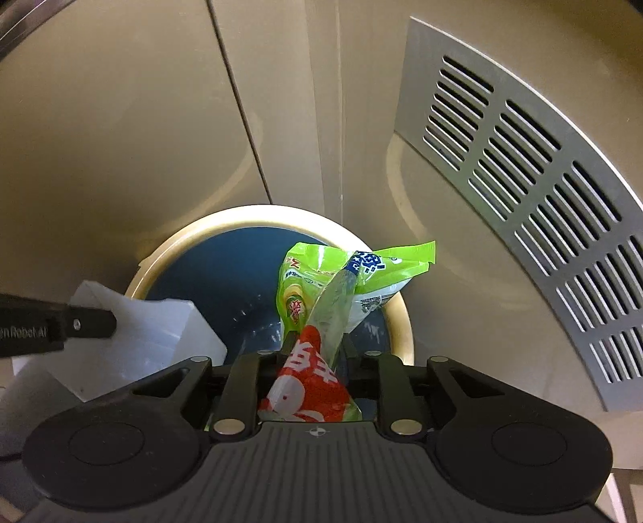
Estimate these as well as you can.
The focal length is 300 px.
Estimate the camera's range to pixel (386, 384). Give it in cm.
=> The depth is 7.7 cm.
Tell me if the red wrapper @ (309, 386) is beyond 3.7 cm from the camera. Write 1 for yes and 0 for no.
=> 1
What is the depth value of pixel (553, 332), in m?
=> Roughly 0.134 m from the viewpoint.
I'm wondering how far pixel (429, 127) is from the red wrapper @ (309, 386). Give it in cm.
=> Somewhere around 14.6 cm.
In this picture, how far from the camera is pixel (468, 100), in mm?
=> It's 113 mm away.
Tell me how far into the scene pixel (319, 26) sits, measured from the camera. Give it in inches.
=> Approximately 6.6 in.
